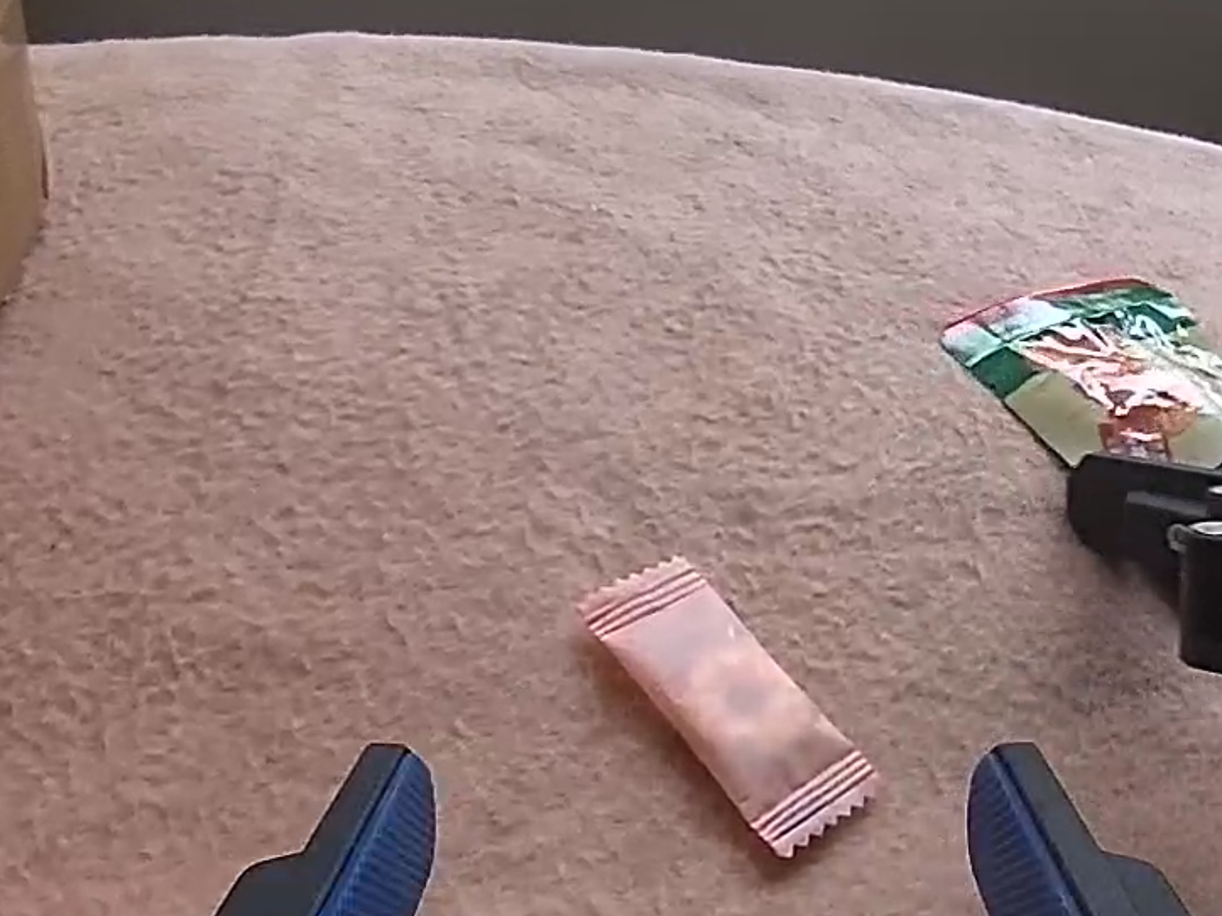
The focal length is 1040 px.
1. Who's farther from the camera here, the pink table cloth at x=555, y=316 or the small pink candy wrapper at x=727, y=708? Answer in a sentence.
Checking the pink table cloth at x=555, y=316 against the small pink candy wrapper at x=727, y=708, the farther from the camera turns out to be the pink table cloth.
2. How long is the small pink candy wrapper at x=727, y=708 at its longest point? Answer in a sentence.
Measured along its longest side, the small pink candy wrapper at x=727, y=708 is about 4.9 cm.
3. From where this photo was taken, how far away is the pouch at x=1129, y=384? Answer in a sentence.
The camera sees the pouch at x=1129, y=384 at a depth of 21.2 cm.
